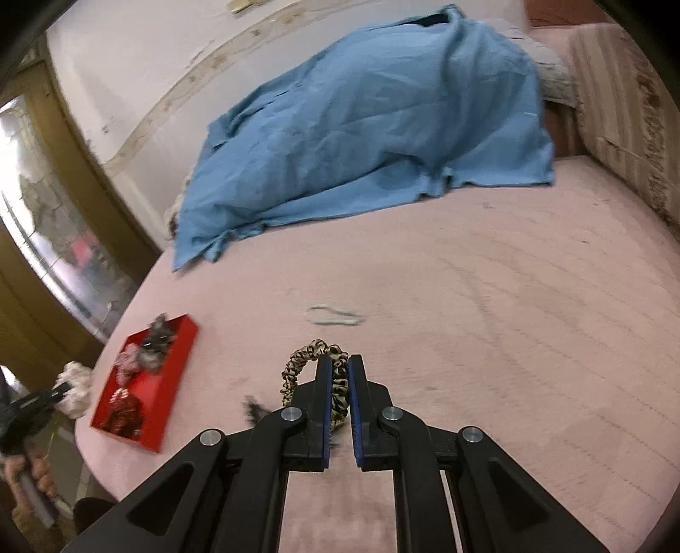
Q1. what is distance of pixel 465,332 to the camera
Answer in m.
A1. 0.228 m

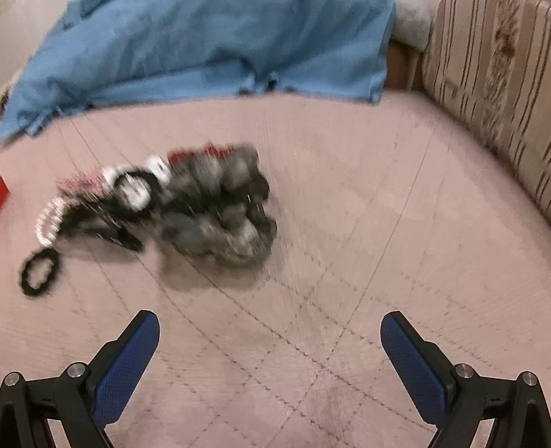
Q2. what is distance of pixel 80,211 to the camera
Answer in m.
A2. 0.192 m

